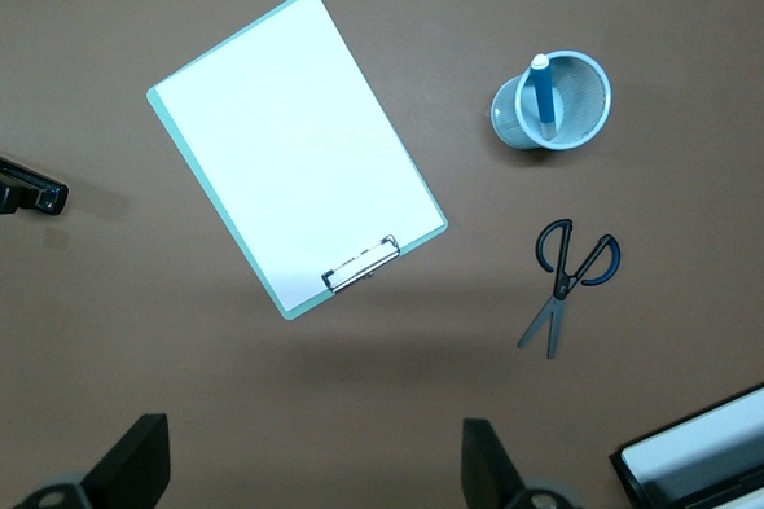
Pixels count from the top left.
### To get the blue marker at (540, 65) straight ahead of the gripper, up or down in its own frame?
For pointing at the blue marker at (540, 65), the required vertical shift in the gripper's own frame is up.

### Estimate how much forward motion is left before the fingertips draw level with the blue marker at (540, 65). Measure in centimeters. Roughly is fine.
Only counting the approach direction, the blue marker at (540, 65) is forward of the fingertip plane by 30 centimeters.

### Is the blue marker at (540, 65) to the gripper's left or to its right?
With the gripper as reference, the blue marker at (540, 65) sits to the right.

